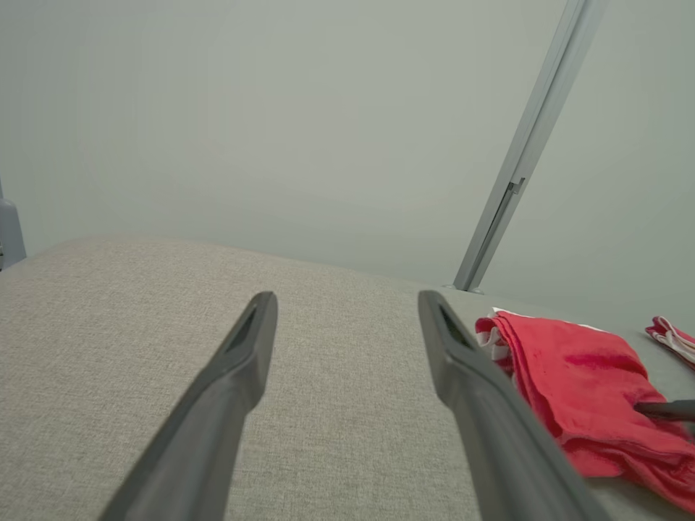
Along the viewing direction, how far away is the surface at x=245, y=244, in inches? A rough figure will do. Maybe 30 in.
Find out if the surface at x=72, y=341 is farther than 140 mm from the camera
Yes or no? Yes.
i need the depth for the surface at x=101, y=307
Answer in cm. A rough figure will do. Around 30 cm.
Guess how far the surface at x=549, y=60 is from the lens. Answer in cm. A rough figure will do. Roughly 63 cm.
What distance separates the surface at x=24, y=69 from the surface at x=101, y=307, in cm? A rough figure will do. approx 61 cm
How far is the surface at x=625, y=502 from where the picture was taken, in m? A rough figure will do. Roughly 0.22 m.
